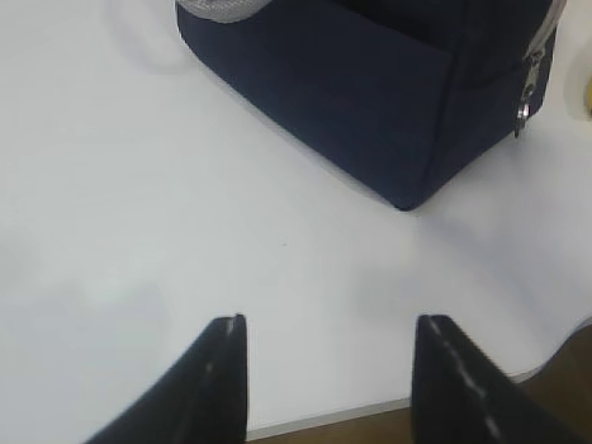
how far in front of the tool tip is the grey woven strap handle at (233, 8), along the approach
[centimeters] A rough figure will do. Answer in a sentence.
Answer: Counting only the direction the gripper points, the grey woven strap handle at (233, 8) is ahead of the jaw tips by 23 cm.
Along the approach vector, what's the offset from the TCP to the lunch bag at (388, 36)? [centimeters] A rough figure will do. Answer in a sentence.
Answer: The approach depth from the fingertips to the lunch bag at (388, 36) is about 22 cm.
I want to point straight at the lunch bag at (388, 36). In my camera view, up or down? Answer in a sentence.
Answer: In the camera picture, the jaws need to travel toward the lunch bag at (388, 36) by going up.
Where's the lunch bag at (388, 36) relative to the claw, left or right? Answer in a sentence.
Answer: To bring the tool in line with the lunch bag at (388, 36), nudge it right.
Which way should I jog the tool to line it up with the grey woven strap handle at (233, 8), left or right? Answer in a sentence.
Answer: Relative to my fingers, the grey woven strap handle at (233, 8) is on my left.
